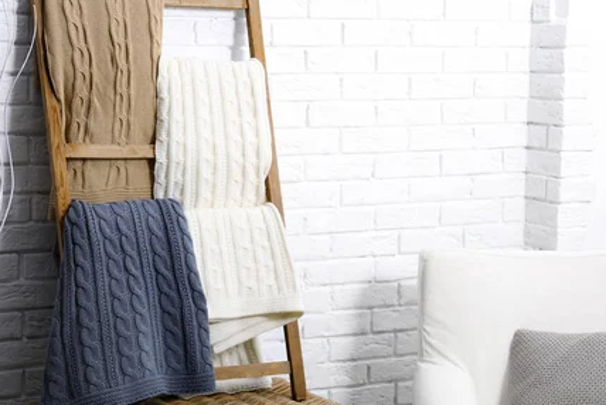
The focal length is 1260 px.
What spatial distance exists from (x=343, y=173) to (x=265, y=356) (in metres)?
0.55

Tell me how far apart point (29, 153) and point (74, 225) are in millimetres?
302

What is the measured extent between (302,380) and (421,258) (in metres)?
0.45

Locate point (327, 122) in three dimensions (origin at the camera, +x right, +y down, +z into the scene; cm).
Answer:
(7, -22, 347)

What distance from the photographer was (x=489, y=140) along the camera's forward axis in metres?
3.70

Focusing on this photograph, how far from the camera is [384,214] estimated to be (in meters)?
3.57

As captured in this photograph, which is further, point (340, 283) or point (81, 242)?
point (340, 283)

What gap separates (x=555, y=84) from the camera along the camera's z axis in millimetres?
3624

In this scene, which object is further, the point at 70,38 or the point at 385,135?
the point at 385,135

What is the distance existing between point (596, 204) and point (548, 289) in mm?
531

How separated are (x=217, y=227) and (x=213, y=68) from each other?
1.32 feet

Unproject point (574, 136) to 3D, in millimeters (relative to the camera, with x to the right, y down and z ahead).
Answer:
(781, -190, 3614)

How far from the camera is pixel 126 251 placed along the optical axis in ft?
9.74

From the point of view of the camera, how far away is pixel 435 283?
325 cm

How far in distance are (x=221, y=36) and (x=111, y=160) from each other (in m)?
0.48

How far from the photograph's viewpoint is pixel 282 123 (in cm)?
341

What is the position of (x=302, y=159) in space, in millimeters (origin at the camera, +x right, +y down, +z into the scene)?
(-2, -118, 3448)

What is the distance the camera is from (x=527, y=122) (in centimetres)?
374

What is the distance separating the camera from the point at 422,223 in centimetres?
363

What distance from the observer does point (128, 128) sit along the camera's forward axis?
3094 mm
